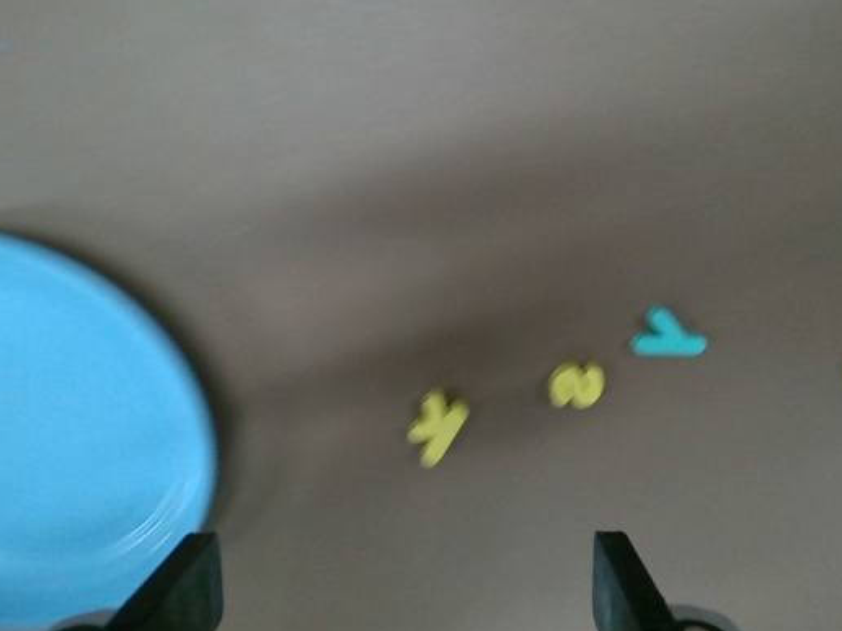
(1) Tell the distance of the fingers tips to the blue plate at column 69, row 434.
Solution: 21.5 centimetres
